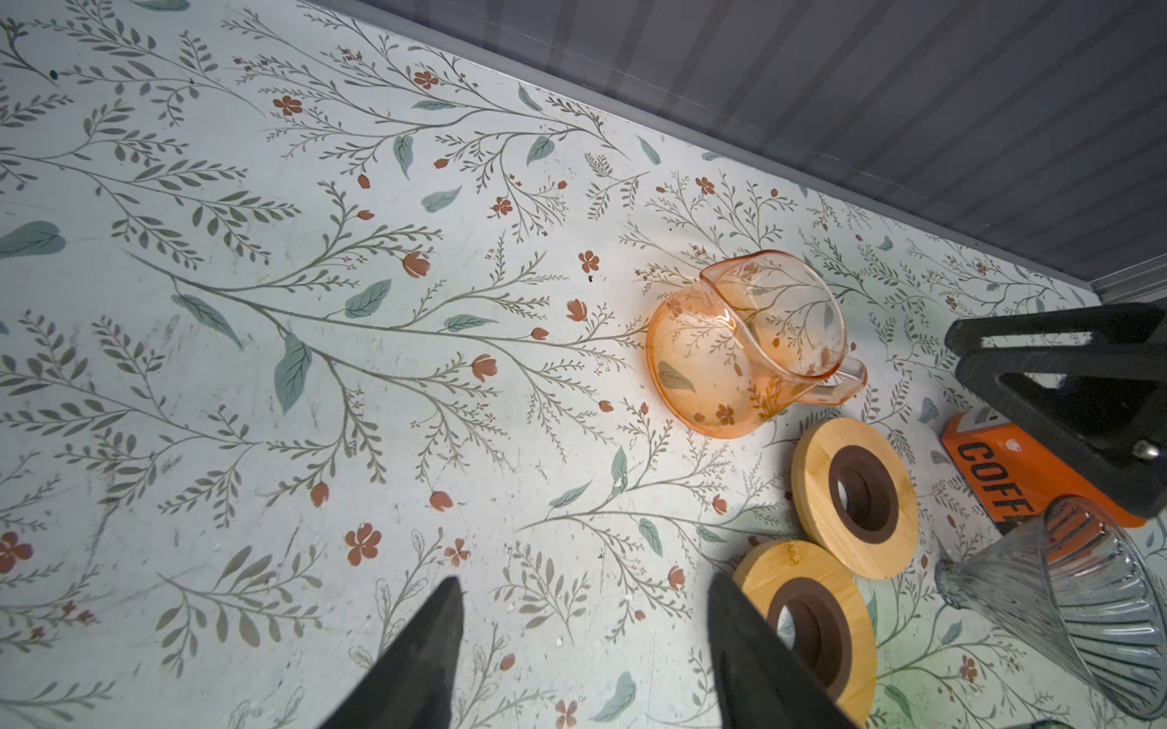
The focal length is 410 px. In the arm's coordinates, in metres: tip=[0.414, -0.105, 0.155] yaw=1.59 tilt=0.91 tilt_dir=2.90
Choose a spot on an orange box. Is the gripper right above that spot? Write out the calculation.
Orange box: at (1015, 474)
Going straight down, the gripper lands at: (498, 573)
Gap right in the picture ≈ 0.393 m
Gap up in the picture ≈ 0.059 m
Picture right, in the arm's axes = (cos(yaw), sin(yaw)) = (cos(1.59), sin(1.59)) = (-0.019, 1.000)
Picture up, in the arm's axes = (-sin(yaw), cos(yaw)) = (-1.000, -0.019)
Move = gap right * picture right + gap up * picture up = 0.393 * (-0.019, 1.000) + 0.059 * (-1.000, -0.019) = (-0.066, 0.392) m
Target = tip + move = (0.414, -0.105) + (-0.066, 0.392) = (0.348, 0.287) m
Distance to move = sqrt((-0.066)^2 + 0.392^2) = 0.398 m
Lined up (within 0.02 m)? 0.398 >= 0.02, so no
